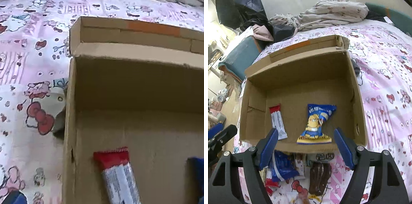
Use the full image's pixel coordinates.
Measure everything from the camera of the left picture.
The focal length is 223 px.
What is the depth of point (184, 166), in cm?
29.0
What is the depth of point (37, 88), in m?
0.37
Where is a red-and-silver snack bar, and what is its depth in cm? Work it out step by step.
Location: (123, 192)
Edges: (107, 195), (137, 187)
Size in the image = √((137 − 107)² + (195 − 187)²) = 31 px
Actual size ≈ 3.7 cm
Depth = focal length × actual size ÷ size in the image = 223 × 3.7 ÷ 31 = 26.6 cm
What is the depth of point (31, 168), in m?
0.28
